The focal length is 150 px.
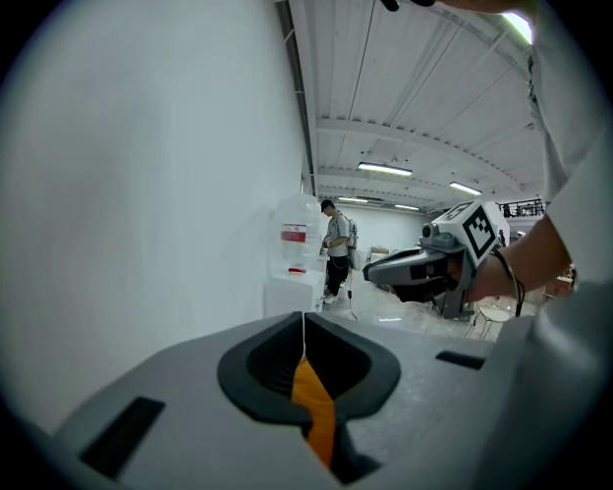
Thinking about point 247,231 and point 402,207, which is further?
point 402,207

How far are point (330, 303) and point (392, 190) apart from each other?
4.379 m

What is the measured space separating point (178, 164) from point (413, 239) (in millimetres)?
6510

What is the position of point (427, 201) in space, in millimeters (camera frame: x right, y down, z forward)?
(4707, -1633, 4683)

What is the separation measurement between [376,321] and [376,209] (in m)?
4.194

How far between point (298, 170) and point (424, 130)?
231.0 centimetres

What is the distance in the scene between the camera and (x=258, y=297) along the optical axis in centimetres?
91.9

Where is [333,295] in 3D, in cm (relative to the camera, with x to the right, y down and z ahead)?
(49.2, 91.5, 260.6)

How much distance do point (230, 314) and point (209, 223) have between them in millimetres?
409

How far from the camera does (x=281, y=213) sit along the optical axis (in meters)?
0.994

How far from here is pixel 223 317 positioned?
0.528 m

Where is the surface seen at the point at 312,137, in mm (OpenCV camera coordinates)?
(121, -1898, 2265)

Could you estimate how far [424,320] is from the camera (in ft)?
5.996

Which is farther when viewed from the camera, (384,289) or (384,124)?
(384,289)

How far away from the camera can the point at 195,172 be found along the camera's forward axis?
1.104ft

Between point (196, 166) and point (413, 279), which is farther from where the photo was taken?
point (196, 166)

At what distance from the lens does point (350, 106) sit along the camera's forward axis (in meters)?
1.615

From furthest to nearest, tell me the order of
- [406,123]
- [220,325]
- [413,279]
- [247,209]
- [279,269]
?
[406,123], [279,269], [247,209], [220,325], [413,279]

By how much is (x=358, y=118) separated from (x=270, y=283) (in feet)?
8.780

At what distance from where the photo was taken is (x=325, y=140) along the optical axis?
264.6cm

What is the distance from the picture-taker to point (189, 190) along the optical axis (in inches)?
12.95

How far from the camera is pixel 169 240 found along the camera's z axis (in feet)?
0.936

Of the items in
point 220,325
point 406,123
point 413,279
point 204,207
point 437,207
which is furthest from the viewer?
point 437,207
